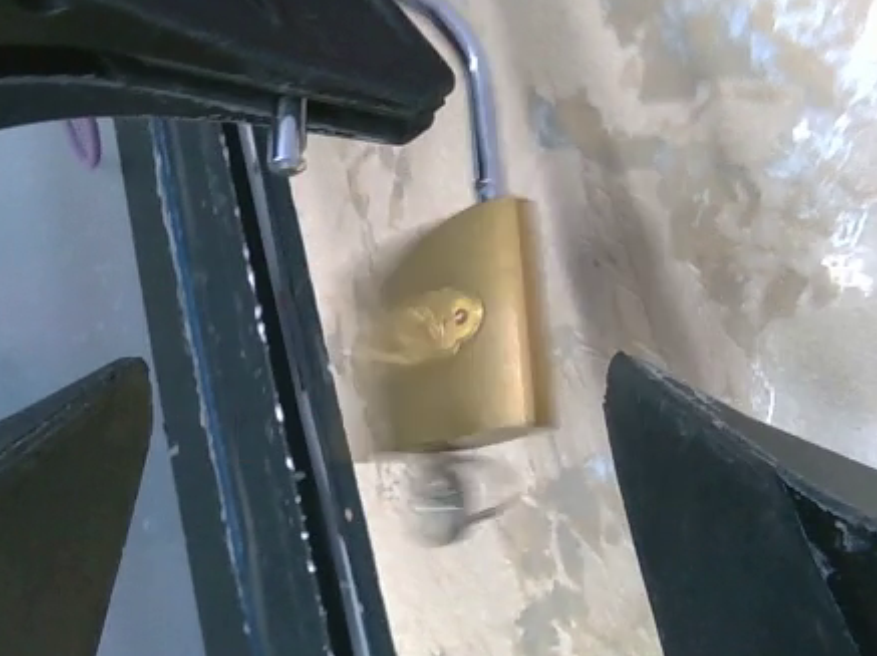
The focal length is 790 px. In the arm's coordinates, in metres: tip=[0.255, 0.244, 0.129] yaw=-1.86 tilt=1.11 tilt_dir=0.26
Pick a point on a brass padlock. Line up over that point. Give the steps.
Brass padlock: at (454, 346)
Going straight down, the gripper lands at: (473, 362)
Error right in the image ≈ -0.005 m
Error up in the image ≈ 0.004 m
Image right, in the arm's axes = (cos(yaw), sin(yaw)) = (cos(-1.86), sin(-1.86)) = (-0.285, -0.958)
Image up, in the arm's axes = (-sin(yaw), cos(yaw)) = (0.958, -0.285)
Move = error right × image right + error up × image up = -0.005 × (-0.285, -0.958) + 0.004 × (0.958, -0.285) = (0.005, 0.004) m
New position = tip + move = (0.255, 0.244) + (0.005, 0.004) = (0.260, 0.248) m
Length of the move = √(0.005² + 0.004²) = 0.006 m
Lined up already (within 0.02 m)? 0.006 < 0.02, so yes
